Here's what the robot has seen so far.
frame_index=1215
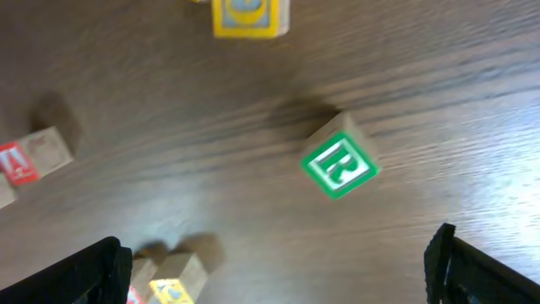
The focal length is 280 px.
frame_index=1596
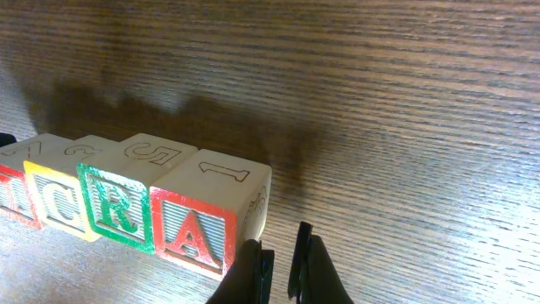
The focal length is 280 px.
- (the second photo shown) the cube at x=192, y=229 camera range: 9 cm
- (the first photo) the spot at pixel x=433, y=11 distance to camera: 14 cm
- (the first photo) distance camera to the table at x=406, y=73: 15 cm
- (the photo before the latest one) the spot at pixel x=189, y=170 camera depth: 21 cm
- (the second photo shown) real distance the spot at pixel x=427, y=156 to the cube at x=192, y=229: 7 cm
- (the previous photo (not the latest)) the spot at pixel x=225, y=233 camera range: 23 cm
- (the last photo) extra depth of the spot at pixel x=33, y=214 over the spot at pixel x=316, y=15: 3 cm
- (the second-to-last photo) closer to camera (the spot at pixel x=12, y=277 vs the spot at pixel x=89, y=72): the spot at pixel x=89, y=72
